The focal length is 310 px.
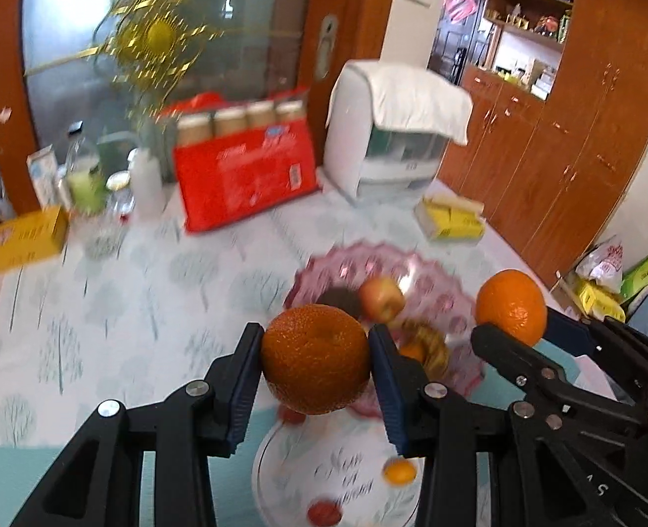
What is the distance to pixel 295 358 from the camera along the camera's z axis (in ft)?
0.323

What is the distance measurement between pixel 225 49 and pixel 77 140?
1.114ft

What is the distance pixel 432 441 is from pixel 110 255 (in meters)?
0.544

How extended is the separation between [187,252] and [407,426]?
0.478 metres

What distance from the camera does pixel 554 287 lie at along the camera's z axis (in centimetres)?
138.6

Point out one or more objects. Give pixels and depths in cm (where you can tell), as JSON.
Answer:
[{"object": "cloth", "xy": [418, 102], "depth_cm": 49.8}, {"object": "apple", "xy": [382, 298], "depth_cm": 39.3}, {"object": "dark fruit", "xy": [340, 302]}, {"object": "small orange fruit", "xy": [399, 472], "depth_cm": 27.0}, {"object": "pink scalloped fruit plate", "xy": [433, 276], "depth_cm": 45.0}]

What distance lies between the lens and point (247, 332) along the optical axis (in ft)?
0.354

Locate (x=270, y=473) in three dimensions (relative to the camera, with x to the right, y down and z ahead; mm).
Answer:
(-56, 229, 271)

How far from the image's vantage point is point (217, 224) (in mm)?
500

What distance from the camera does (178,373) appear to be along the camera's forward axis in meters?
0.331

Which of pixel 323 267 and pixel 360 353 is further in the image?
pixel 323 267

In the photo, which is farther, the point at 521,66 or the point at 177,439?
the point at 521,66

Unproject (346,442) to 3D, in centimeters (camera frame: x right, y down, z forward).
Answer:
(2.7, 20.9, 31.1)

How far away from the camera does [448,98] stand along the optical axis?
53.4 centimetres

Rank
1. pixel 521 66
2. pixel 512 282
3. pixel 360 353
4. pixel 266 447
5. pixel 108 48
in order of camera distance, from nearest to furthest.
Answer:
1. pixel 360 353
2. pixel 512 282
3. pixel 266 447
4. pixel 108 48
5. pixel 521 66

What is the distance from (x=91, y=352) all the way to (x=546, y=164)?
2160 millimetres

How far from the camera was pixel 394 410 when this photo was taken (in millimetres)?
78

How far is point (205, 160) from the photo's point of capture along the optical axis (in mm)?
439
